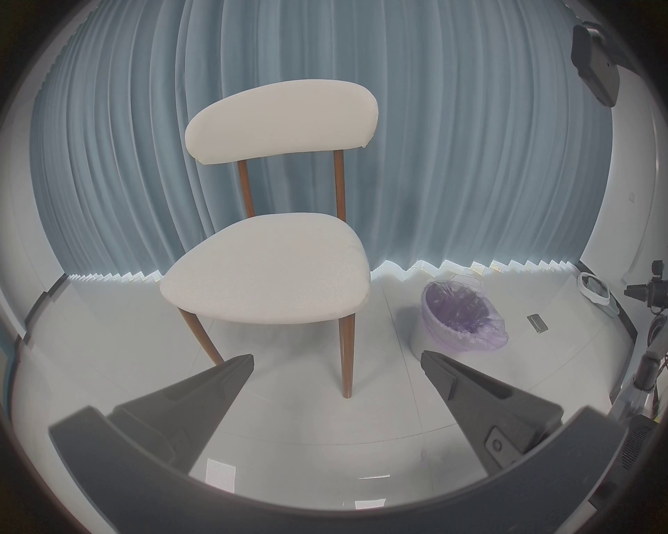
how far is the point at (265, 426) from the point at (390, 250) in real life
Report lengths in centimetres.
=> It's about 91.1 centimetres.
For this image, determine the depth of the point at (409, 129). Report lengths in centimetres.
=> Somewhere near 58.8 centimetres.
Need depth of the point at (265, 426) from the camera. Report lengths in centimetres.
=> It's about 39.9 centimetres away.
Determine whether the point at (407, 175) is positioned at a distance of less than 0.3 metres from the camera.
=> no
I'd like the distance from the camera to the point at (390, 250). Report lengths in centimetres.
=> It's about 92.9 centimetres away.
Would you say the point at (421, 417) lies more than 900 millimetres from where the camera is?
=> no
